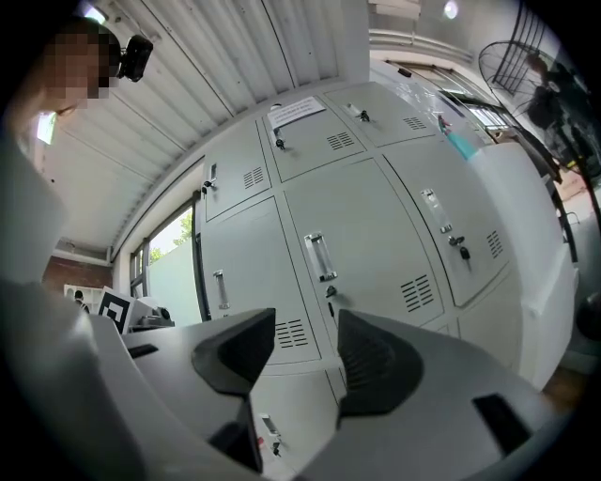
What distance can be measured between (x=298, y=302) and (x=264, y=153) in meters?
0.467

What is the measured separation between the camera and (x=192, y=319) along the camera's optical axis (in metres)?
1.188

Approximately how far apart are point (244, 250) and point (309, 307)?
0.219 meters

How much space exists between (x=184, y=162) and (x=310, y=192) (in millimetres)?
1818

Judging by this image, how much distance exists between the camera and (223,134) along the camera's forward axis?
1144 mm

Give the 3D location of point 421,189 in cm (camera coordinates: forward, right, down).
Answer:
(27.9, 28.8, -12.8)

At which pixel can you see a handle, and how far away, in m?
[320,256], 0.307 m

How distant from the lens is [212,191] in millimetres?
454

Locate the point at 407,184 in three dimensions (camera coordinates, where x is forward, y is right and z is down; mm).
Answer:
(291, 253, -140)

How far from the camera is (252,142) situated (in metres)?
0.464

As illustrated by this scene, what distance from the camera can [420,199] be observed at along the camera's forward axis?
27.5 cm

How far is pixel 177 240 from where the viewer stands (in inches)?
63.77

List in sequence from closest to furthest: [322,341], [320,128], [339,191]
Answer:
1. [322,341]
2. [339,191]
3. [320,128]

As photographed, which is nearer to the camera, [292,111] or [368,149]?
[368,149]

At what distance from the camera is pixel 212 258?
38.3 centimetres

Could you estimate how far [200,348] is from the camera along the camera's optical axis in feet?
0.132

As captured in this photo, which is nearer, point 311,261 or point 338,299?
point 338,299

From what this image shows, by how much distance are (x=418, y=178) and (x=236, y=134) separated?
27.92 inches
